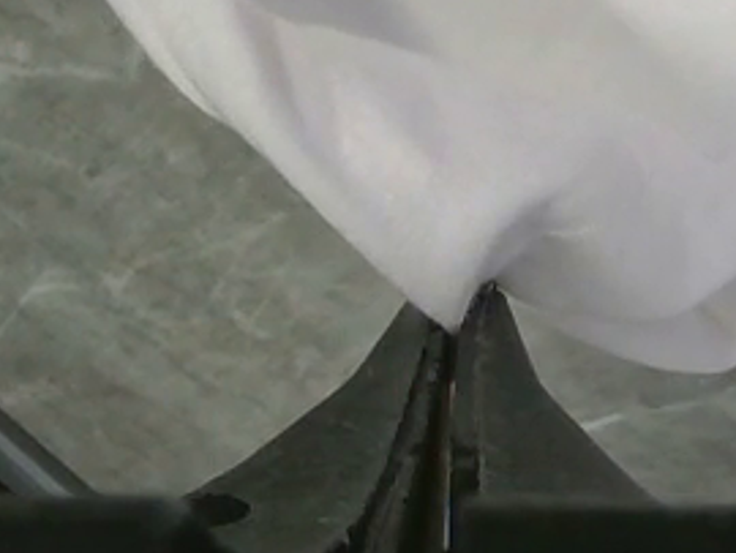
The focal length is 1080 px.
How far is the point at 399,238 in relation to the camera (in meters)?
0.134

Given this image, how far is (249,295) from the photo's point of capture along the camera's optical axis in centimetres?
23.5

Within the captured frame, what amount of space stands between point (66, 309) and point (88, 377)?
0.017m

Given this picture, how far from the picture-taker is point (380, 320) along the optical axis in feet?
0.758

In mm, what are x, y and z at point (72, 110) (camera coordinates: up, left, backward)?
(34, 59, -222)

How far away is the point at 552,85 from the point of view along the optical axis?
19.8cm

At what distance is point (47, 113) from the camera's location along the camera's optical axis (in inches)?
8.81

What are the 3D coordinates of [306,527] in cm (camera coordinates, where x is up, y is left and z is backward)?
(-1.6, 0.4, -7.2)

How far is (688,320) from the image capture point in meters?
0.209

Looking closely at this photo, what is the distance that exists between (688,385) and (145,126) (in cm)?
12.5

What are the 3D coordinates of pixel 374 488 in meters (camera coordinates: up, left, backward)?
(-0.016, -0.001, -0.082)

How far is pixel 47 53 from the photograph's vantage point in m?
0.217

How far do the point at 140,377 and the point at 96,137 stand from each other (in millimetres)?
57

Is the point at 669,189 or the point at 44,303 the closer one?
the point at 669,189

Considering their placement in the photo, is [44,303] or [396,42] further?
[44,303]

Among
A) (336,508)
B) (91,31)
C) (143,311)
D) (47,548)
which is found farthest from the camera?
(143,311)

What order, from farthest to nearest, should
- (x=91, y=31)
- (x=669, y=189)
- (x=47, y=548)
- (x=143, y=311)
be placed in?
(x=143, y=311), (x=91, y=31), (x=669, y=189), (x=47, y=548)

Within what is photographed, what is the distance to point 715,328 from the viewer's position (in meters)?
0.212

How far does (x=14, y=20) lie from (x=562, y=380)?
133 mm

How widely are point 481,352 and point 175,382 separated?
0.145 meters

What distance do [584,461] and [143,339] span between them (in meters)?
0.172

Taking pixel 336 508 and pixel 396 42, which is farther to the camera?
pixel 396 42

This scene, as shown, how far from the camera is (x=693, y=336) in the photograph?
21.2 centimetres
